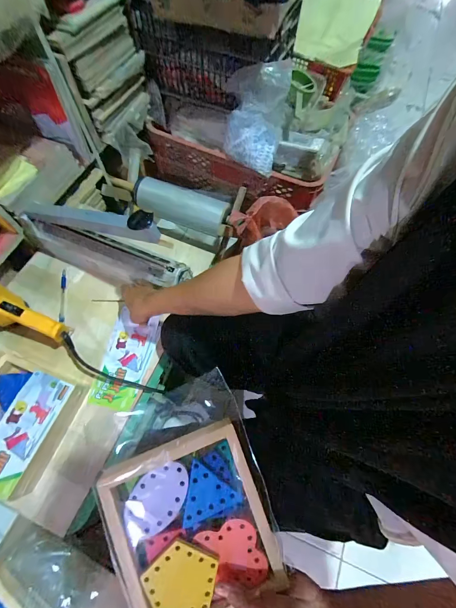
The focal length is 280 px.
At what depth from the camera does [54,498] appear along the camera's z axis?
47.1cm

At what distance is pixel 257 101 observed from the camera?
2.377 feet

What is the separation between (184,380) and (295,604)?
1.441 feet

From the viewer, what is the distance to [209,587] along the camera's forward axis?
29.7 cm

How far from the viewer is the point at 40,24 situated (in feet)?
1.739

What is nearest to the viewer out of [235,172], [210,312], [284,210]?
[210,312]

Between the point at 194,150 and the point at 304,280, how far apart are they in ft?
2.542

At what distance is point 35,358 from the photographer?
56.9cm

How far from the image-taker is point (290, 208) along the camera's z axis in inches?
30.56

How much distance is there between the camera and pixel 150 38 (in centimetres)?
77.1

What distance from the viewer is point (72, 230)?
598mm

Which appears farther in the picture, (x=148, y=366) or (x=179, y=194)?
(x=179, y=194)

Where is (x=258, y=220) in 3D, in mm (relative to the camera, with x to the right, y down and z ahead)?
(81, -222, 734)

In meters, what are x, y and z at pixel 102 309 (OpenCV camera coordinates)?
(-0.279, 0.013, 0.617)

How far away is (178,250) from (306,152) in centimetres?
48.0

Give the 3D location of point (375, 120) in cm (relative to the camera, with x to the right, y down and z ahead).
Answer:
(45.7, -56.5, 85.3)

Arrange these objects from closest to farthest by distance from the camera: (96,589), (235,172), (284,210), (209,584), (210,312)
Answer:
1. (209,584)
2. (210,312)
3. (96,589)
4. (284,210)
5. (235,172)

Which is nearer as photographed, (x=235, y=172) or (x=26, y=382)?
(x=26, y=382)

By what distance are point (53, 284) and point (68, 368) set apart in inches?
8.18

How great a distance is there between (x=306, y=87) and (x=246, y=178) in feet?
0.962

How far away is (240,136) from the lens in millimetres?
775

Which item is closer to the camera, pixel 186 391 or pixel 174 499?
pixel 174 499

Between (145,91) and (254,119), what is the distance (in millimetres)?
359
